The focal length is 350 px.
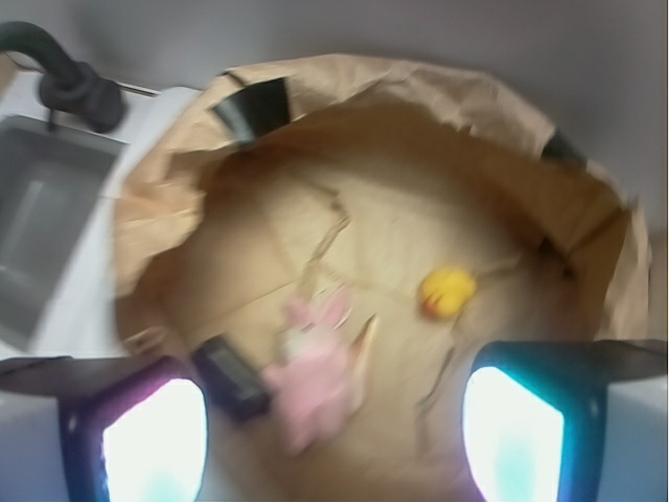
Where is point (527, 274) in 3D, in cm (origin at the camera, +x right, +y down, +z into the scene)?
(15.3, 1.4, 24.5)

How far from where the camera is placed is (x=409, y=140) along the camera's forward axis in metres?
0.231

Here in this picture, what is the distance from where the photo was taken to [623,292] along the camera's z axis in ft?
0.430

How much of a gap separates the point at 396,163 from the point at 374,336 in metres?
0.124

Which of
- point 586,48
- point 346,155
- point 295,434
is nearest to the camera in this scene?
point 586,48

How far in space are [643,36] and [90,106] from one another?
34.9cm

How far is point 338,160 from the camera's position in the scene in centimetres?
25.5

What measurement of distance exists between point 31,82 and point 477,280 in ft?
1.320

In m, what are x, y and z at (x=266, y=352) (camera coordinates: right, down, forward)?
(-0.034, 0.064, 0.226)

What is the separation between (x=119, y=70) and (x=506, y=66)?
296 mm

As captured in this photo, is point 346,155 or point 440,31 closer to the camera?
point 440,31

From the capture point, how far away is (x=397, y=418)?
0.223m

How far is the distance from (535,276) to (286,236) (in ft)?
0.602

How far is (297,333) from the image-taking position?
0.225 metres

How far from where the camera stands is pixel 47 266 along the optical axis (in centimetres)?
24.0

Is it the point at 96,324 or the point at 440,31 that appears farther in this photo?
the point at 96,324

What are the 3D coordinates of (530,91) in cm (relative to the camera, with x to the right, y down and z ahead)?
(12.3, -9.5, 19.0)

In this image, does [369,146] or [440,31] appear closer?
[440,31]

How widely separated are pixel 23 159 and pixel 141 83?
0.380ft

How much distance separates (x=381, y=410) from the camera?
22.4cm

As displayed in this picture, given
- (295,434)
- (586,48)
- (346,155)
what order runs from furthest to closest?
(346,155) > (295,434) > (586,48)

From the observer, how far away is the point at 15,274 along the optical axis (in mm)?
242

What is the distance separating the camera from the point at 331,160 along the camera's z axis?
256 mm
